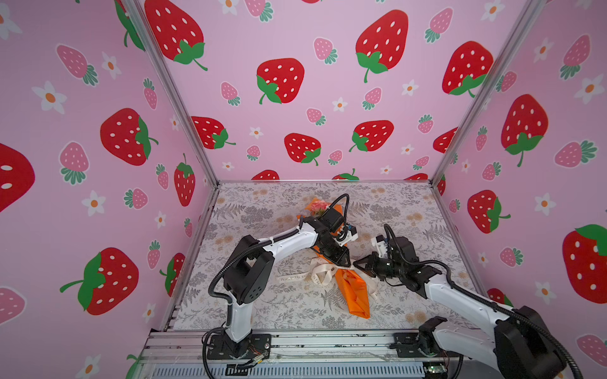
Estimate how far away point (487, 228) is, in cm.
89.8
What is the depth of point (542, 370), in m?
0.409
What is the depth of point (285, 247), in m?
0.562
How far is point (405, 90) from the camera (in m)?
0.915
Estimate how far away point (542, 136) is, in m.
0.678
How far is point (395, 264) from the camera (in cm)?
71.1
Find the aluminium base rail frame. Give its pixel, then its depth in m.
(168, 354), 0.743 m
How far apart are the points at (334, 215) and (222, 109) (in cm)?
65.3
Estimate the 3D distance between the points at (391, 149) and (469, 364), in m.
0.877
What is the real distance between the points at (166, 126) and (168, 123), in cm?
1.3
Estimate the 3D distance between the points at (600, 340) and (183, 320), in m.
1.166
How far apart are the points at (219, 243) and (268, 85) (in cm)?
68.2
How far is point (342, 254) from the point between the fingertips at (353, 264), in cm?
9.7
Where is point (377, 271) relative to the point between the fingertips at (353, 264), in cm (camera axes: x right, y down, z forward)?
6.3, -0.1, -8.8
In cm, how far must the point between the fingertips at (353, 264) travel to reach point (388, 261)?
13.9
